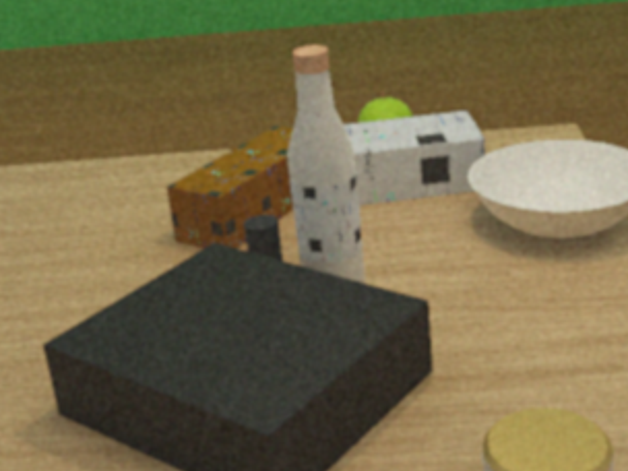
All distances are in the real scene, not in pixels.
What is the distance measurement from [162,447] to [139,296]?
14.8 cm

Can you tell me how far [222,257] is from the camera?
89.7 cm

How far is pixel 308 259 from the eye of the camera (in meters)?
0.932

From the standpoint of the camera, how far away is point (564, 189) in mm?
1088

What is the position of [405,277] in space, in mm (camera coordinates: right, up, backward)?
(88, -40, -967)

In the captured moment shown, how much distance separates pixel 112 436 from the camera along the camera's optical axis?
2.570ft

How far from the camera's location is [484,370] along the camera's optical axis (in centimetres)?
81.5

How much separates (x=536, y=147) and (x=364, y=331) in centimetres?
43.4

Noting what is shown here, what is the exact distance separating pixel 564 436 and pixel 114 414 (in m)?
0.328

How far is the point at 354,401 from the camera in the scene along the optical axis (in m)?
0.734

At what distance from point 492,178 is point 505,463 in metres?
0.474

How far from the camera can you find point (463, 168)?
3.665ft

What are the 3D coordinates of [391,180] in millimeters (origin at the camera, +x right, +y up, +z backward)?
(86, 61, -1117)

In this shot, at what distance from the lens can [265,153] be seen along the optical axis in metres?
1.119

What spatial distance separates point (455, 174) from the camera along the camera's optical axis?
1.120 meters

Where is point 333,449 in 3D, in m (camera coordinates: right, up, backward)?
(0.014, -0.150, -0.724)
